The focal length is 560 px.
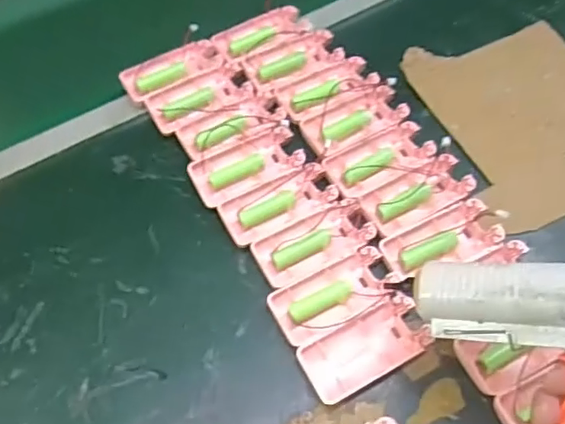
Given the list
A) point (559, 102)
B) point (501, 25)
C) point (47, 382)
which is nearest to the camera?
point (47, 382)

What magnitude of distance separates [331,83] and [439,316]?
0.887 ft

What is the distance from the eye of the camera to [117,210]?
0.478 metres

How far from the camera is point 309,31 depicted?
1.861 feet

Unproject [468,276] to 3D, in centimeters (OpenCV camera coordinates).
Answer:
(11.1, 3.9, 33.8)

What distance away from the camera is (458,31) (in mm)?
578

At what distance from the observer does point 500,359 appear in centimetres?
39.6

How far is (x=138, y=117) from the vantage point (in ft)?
1.715

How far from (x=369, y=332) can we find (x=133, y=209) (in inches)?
8.68

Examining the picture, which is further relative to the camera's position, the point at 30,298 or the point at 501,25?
the point at 501,25

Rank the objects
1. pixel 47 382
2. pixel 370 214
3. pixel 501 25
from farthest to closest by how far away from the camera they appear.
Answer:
pixel 501 25, pixel 370 214, pixel 47 382

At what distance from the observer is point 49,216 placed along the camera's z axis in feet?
1.552

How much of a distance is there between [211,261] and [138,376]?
0.336 feet

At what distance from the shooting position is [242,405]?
398 mm

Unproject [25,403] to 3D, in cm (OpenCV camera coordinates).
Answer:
(-18.1, 13.4, 39.7)

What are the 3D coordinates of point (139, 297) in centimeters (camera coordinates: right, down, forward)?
(-11.1, 6.7, 43.9)

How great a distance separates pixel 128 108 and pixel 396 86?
10.03 inches

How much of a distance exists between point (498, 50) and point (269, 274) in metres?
0.333

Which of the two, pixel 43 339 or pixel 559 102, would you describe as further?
pixel 559 102

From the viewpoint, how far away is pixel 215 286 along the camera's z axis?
44.2 centimetres

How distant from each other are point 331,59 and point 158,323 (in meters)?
0.300

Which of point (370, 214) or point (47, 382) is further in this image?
point (370, 214)

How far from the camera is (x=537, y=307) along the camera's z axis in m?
0.314
